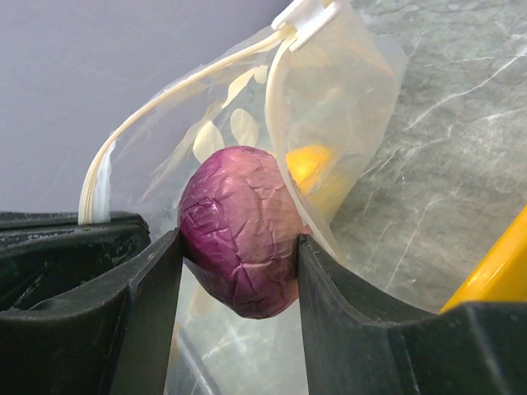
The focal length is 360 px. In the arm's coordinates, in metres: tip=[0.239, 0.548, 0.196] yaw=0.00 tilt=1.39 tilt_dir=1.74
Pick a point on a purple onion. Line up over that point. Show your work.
Purple onion: at (245, 226)
Where the gripper would land: (240, 240)
Error right in the picture ~ 0.016 m
Error up in the picture ~ -0.002 m
Picture right, in the arm's axes = (cos(yaw), sin(yaw)) = (cos(0.00), sin(0.00)) = (1.000, 0.000)
Picture up, in the arm's axes = (-sin(yaw), cos(yaw)) = (0.000, 1.000)
Move = error right * picture right + error up * picture up = 0.016 * (1.000, 0.000) + (-0.002) * (0.000, 1.000) = (0.016, -0.002) m
Target = tip + move = (0.239, 0.548) + (0.016, -0.002) = (0.255, 0.546) m
Distance to move = sqrt(0.016**2 + (-0.002)**2) = 0.016 m
Already lined up (within 0.02 m)? 0.016 < 0.02, so yes
